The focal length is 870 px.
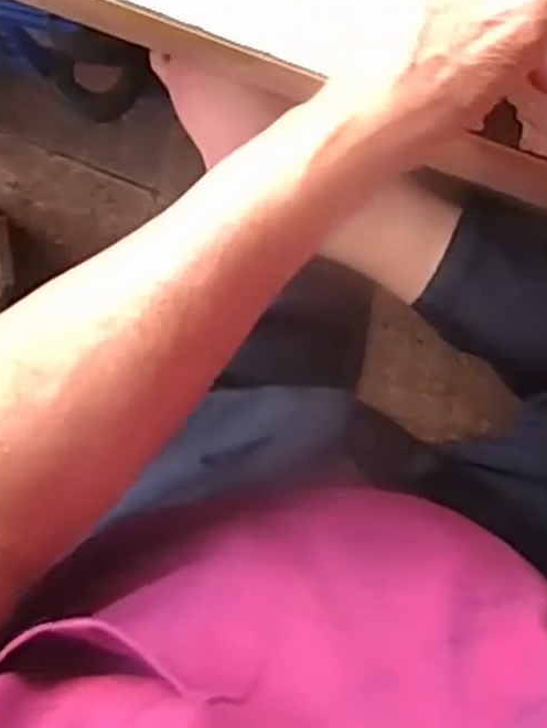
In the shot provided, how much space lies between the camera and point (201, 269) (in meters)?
0.309

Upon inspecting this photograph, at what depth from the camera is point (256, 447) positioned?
482 millimetres

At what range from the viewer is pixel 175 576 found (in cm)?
36.9

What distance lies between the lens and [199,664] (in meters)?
0.332

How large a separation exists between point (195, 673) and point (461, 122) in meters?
0.211

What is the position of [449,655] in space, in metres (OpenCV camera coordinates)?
(0.062, 0.098, 0.324)

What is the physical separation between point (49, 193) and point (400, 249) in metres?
0.641

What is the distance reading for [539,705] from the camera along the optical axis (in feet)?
1.013

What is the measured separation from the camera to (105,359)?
316 mm

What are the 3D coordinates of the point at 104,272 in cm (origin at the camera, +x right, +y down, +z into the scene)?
(-6.1, -3.5, 32.0)

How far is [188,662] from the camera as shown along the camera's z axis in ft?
1.091

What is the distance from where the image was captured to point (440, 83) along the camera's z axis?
0.277 meters

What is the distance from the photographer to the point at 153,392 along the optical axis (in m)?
0.329

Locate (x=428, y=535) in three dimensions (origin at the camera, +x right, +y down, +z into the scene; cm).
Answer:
(6.5, 6.8, 38.0)
